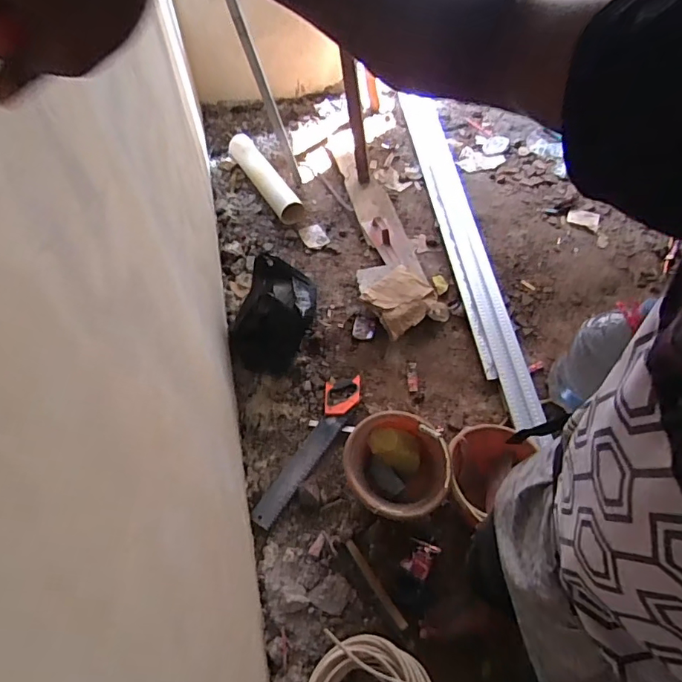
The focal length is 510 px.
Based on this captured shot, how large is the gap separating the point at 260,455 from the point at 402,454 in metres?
0.46

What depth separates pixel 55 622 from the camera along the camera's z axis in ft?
1.18

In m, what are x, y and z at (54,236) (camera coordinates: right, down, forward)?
(-0.289, -0.105, 0.507)

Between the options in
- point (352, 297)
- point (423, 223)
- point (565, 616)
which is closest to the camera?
point (565, 616)

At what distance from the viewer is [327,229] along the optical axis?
2173 millimetres

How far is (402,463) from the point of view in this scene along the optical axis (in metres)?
1.39

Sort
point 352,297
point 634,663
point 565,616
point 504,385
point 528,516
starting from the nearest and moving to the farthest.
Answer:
point 634,663
point 565,616
point 528,516
point 504,385
point 352,297

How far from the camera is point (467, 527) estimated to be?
140.5cm

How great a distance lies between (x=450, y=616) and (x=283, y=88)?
2387 mm

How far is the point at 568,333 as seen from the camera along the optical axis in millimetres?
1794

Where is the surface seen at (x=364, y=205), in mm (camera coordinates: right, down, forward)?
(100, -579, 2197)

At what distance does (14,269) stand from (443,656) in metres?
1.26

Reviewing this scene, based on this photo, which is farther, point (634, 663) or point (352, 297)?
point (352, 297)

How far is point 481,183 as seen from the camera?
2330 millimetres

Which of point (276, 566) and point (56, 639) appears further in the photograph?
point (276, 566)

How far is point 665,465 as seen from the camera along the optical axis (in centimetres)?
27.9

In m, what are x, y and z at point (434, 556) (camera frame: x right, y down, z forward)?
(0.253, 0.586, 1.363)

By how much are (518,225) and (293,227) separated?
0.93m

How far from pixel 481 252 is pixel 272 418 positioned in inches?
41.58

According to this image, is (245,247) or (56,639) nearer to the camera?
(56,639)

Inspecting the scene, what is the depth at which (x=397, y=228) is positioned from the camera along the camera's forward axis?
210.1 centimetres

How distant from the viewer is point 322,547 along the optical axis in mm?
1389

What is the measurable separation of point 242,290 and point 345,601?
1.17 m
